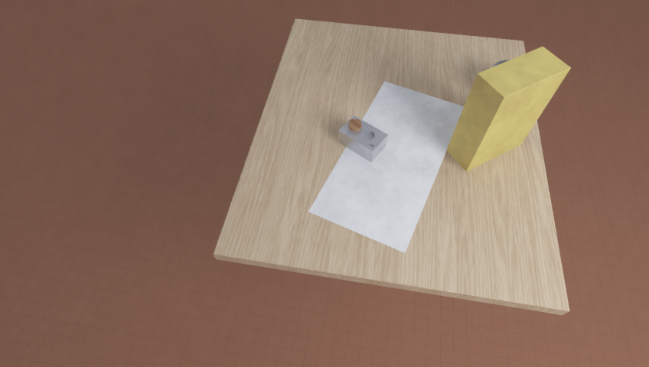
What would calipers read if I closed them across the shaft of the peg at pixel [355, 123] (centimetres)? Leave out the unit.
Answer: 2.9
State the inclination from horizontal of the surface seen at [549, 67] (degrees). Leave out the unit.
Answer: 0
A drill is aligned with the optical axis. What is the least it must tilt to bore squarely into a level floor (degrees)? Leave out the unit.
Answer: 33
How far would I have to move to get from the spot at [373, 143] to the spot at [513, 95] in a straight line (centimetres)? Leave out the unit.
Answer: 28.7
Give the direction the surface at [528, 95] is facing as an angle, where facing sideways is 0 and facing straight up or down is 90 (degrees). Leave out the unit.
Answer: 0
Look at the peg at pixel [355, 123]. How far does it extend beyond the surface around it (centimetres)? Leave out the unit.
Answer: 1.0
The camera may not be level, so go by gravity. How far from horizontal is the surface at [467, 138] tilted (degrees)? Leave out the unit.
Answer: 90
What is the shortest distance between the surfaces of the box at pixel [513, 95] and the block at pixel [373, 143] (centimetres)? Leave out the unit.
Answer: 13.6
